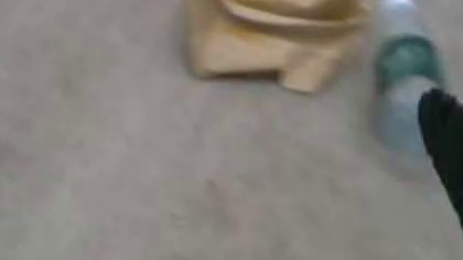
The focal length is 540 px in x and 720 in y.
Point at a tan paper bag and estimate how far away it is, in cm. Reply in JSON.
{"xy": [292, 30], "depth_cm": 53.4}
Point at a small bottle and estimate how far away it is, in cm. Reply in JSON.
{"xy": [407, 55], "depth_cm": 47.9}
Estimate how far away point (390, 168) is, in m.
0.483
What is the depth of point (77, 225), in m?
0.427
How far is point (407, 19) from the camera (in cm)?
53.7
